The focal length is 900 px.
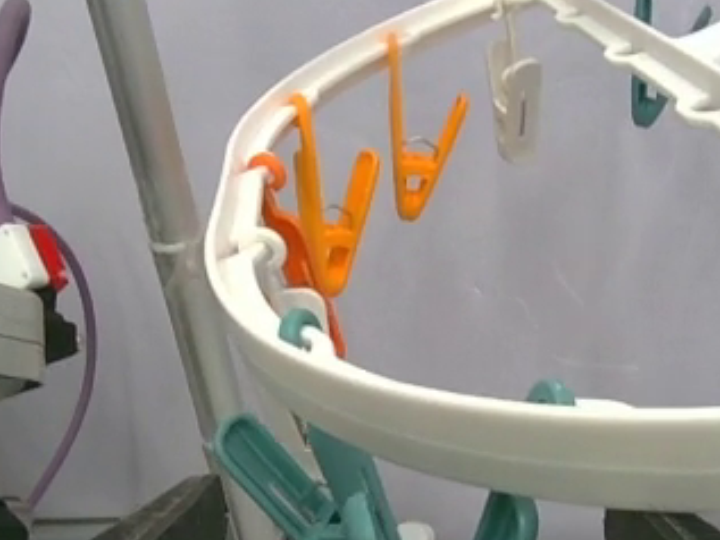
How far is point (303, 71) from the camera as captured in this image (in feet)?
1.11

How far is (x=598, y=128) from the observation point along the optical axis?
539mm

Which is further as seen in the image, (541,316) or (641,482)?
(541,316)

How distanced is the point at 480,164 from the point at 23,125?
1.001 feet

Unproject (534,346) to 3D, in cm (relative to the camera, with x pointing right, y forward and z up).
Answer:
(12.2, 61.3, -5.3)

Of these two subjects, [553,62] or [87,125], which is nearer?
[553,62]

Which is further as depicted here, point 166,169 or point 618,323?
point 618,323

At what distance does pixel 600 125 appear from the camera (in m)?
0.54

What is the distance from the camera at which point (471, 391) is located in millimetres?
639

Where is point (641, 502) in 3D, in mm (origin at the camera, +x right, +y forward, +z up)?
(40, 120, -32)

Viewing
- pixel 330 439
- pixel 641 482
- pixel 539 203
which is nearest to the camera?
pixel 641 482

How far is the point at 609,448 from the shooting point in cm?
11.9

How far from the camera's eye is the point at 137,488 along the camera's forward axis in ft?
2.51

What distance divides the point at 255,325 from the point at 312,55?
1.348 ft

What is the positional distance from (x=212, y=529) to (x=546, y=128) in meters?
0.45

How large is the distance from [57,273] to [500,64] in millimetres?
215

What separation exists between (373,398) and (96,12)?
23.1 centimetres

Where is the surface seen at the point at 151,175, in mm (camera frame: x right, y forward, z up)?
(-78, 350, 35)

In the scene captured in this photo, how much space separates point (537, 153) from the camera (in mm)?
554

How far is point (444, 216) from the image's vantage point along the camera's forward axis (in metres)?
0.59

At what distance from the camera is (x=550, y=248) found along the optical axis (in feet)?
1.90

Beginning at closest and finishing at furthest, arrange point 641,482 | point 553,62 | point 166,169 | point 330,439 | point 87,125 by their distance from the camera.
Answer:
point 641,482 → point 330,439 → point 166,169 → point 553,62 → point 87,125

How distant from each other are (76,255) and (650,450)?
0.60 m
